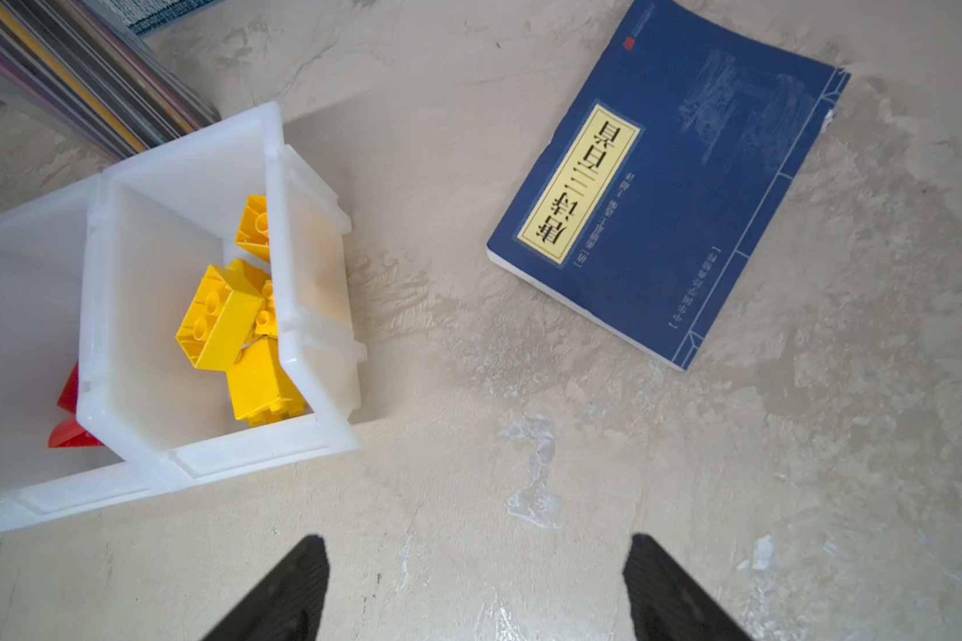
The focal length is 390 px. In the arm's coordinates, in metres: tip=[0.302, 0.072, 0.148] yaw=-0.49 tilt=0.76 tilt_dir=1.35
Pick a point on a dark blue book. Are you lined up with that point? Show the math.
Dark blue book: pixel (639, 214)
Spot straight below the gripper: (531, 498)
Gap right in the image ≈ 0.069 m
Gap up in the image ≈ 0.148 m
Image right, in the arm's axes = (cos(yaw), sin(yaw)) = (cos(-0.49), sin(-0.49)) = (0.882, -0.471)
Image up, in the arm's axes = (-sin(yaw), cos(yaw)) = (0.471, 0.882)
Move = gap right × image right + gap up × image up = 0.069 × (0.882, -0.471) + 0.148 × (0.471, 0.882) = (0.131, 0.098) m
Goal = tip + move = (0.302, 0.072) + (0.131, 0.098) = (0.433, 0.170) m
Length of the move = √(0.131² + 0.098²) = 0.164 m
Lined up (within 0.02 m)? 0.164 ≥ 0.02, so no
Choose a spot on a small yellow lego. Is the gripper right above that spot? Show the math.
Small yellow lego: pixel (227, 306)
Spot straight below the gripper: (531, 498)
Gap right in the image ≈ -0.156 m
Gap up in the image ≈ 0.097 m
Image right, in the arm's axes = (cos(yaw), sin(yaw)) = (cos(-0.49), sin(-0.49)) = (0.882, -0.471)
Image up, in the arm's axes = (-sin(yaw), cos(yaw)) = (0.471, 0.882)
Move = gap right × image right + gap up × image up = -0.156 × (0.882, -0.471) + 0.097 × (0.471, 0.882) = (-0.092, 0.159) m
Goal = tip + move = (0.302, 0.072) + (-0.092, 0.159) = (0.210, 0.231) m
Length of the move = √((-0.092)² + 0.159²) = 0.184 m
Lined up (within 0.02 m)? 0.184 ≥ 0.02, so no
